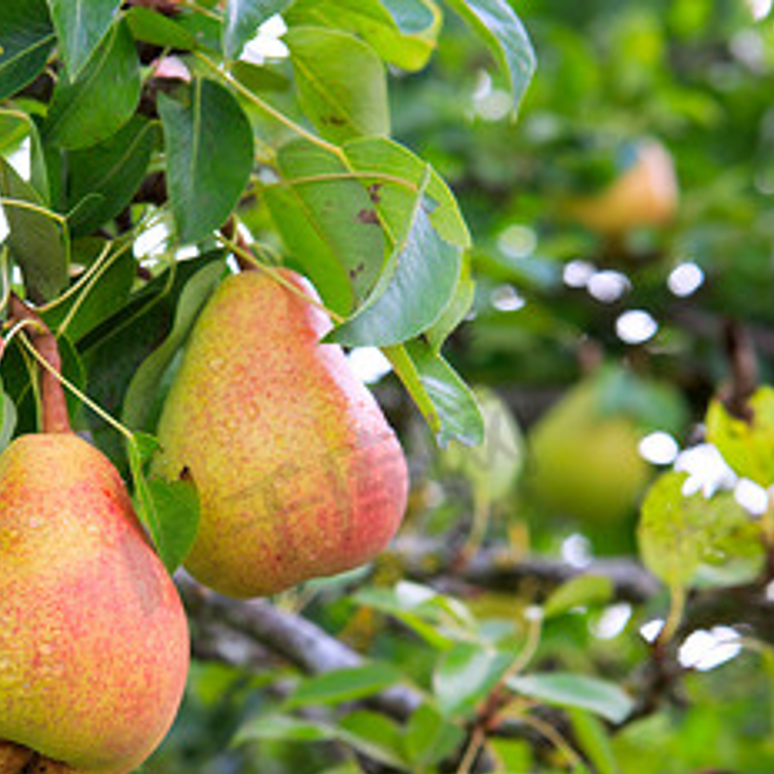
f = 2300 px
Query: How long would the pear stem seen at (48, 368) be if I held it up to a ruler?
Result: Approximately 3.6 centimeters.
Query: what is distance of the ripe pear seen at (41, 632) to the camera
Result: Approximately 55.8 centimeters.
